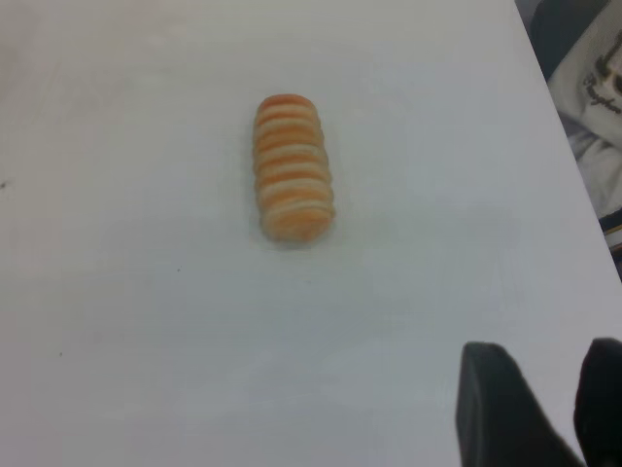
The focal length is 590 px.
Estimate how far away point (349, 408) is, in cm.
41.7
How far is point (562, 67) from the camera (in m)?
0.75
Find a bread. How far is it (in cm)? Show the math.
Pixel: (293, 175)
Edges: (254, 172), (328, 164)
Span in the image = √((328 - 254)² + (172 - 164)²) = 74 px
Real span ≈ 6.1 cm
Depth = focal length · real span / span in the image = 590 · 6.1 / 74 = 48.6 cm
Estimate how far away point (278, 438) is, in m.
0.41
